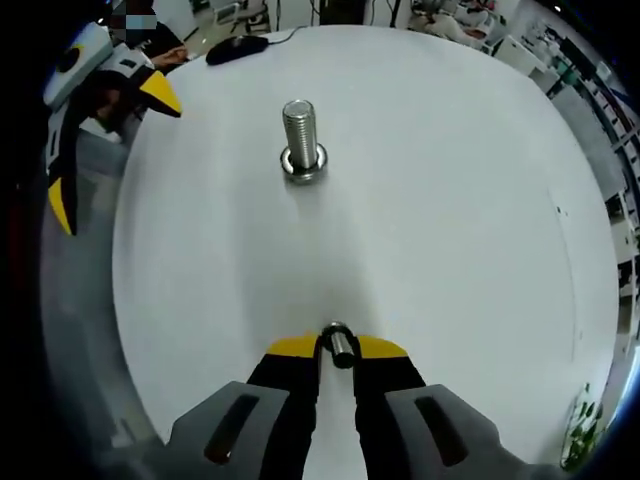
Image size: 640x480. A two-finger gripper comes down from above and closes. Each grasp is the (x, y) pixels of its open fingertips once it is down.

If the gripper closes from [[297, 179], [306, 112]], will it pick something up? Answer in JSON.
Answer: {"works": true}

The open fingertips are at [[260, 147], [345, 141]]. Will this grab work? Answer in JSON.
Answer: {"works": true}

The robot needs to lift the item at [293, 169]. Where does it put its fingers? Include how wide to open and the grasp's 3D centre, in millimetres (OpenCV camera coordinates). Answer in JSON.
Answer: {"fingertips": [[261, 146], [343, 140]], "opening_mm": 56, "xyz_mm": [-17, -68, 130]}

